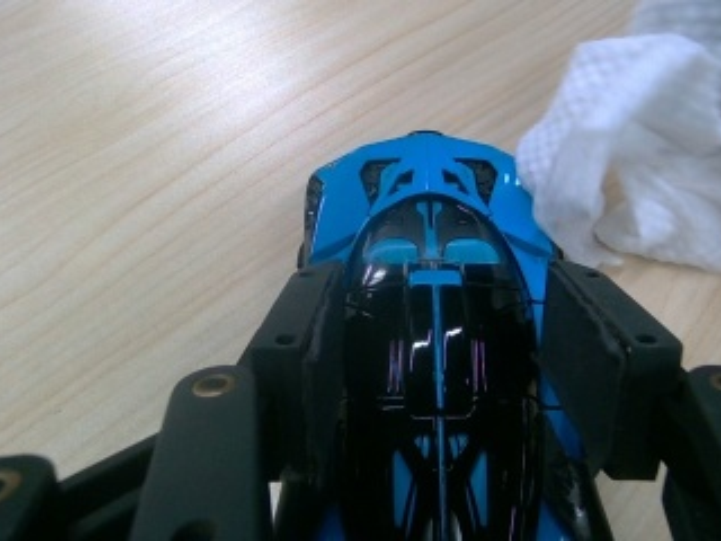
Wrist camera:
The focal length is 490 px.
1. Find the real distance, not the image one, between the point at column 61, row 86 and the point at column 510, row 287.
19.2 centimetres.
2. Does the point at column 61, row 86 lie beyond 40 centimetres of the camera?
No.
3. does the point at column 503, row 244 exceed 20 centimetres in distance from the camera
No.
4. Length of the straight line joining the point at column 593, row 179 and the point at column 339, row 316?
6.0 centimetres.
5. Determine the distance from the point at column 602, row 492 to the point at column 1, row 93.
24.5 centimetres.
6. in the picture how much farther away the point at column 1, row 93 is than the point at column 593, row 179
10.0 centimetres.
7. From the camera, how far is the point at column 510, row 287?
9.7 centimetres.
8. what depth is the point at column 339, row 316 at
8.9 centimetres.
